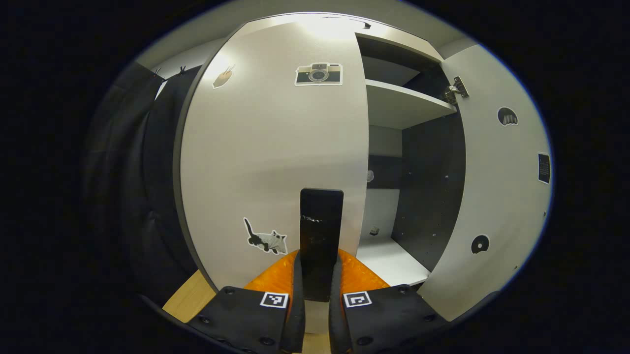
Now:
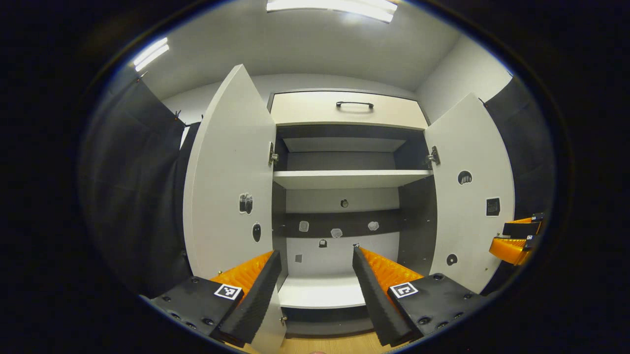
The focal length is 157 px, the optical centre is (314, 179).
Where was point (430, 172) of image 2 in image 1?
[454, 107]
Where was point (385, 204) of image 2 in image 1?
[383, 149]
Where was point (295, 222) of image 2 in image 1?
hidden
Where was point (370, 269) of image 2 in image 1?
on the gripper
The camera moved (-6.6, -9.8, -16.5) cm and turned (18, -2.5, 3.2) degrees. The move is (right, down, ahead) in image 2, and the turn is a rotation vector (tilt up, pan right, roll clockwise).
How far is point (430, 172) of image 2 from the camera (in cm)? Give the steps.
Same point in image 1: (454, 107)
Lens distortion: too large to triangulate
Estimated depth ≈ 39.7 cm
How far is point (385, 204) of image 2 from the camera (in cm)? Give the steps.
Same point in image 1: (383, 149)
Lens distortion: too large to triangulate
Estimated depth ≈ 62.7 cm
